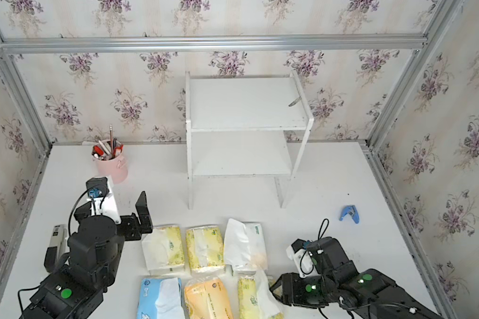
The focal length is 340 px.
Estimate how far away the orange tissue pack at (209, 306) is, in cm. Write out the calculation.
Edges: (188, 312), (230, 301)
Real span ~ 10.5 cm
Apparent span = sqrt((230 - 188)**2 + (312 - 301)**2) = 43 px
Depth = focal length * real span / apparent span = 340 * 10.5 / 43 = 83.0 cm
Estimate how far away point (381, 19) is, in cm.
94.3
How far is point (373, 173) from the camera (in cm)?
116.7
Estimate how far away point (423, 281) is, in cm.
92.9
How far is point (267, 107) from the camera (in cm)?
84.0
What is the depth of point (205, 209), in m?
1.051
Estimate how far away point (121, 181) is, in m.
1.116
